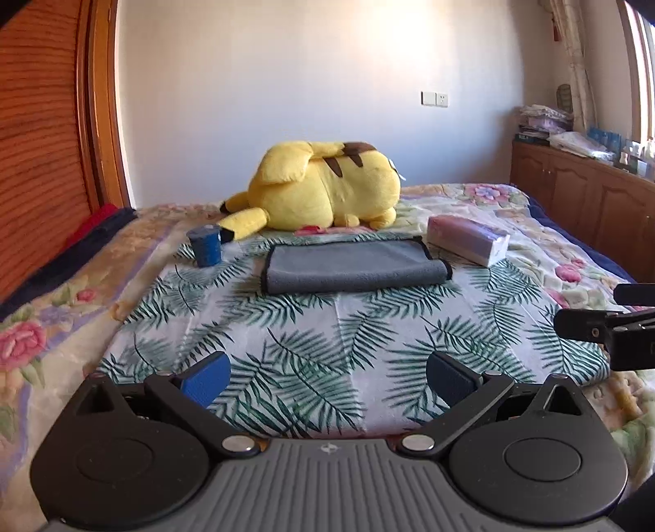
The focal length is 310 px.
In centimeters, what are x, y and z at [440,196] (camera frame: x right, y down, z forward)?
(38.5, -30.6, 99.1)

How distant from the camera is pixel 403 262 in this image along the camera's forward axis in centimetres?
51.5

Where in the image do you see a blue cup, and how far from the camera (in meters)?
[205, 246], 0.521 meters

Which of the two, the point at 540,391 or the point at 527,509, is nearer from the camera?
the point at 527,509

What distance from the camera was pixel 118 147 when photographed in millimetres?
1409

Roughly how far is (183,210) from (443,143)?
151.8 centimetres

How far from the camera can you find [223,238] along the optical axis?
2.076 feet

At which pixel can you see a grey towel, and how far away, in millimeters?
[352, 268], 496 millimeters

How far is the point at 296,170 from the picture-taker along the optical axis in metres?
0.675

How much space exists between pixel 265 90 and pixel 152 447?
1.809m

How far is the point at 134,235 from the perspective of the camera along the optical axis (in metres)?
0.672

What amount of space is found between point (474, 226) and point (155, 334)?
22.57 inches

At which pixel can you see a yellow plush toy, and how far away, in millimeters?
(328, 188), 723 millimeters

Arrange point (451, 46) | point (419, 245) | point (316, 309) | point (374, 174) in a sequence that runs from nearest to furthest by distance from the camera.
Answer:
1. point (316, 309)
2. point (419, 245)
3. point (374, 174)
4. point (451, 46)

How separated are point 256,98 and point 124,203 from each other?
103.3 cm

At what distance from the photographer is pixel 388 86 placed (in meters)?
1.461

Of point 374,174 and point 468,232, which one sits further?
point 374,174

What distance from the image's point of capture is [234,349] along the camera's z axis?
341 millimetres

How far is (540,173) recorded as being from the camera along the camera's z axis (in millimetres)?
1405

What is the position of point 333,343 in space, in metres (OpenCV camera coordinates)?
(0.003, 0.070, 0.355)

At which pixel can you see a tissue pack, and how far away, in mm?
(471, 240), 528 mm

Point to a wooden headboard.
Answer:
(37, 143)
